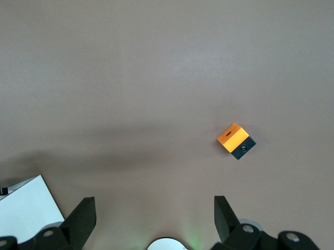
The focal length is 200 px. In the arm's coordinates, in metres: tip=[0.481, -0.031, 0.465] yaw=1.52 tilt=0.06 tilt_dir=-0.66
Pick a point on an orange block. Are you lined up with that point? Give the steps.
Orange block: at (236, 140)
Going straight down, the gripper lands at: (168, 119)
Error right in the picture ≈ 0.189 m
Error up in the picture ≈ -0.050 m
Picture right, in the arm's axes = (cos(yaw), sin(yaw)) = (cos(1.52), sin(1.52)) = (0.051, 0.999)
Picture up, in the arm's axes = (-sin(yaw), cos(yaw)) = (-0.999, 0.051)
Move = error right × picture right + error up × picture up = 0.189 × (0.051, 0.999) + (-0.050) × (-0.999, 0.051) = (0.060, 0.186) m
New position = tip + move = (0.481, -0.031) + (0.060, 0.186) = (0.541, 0.155) m
Distance to move = √(0.060² + 0.186²) = 0.195 m
Lined up (within 0.02 m)? 0.195 ≥ 0.02, so no
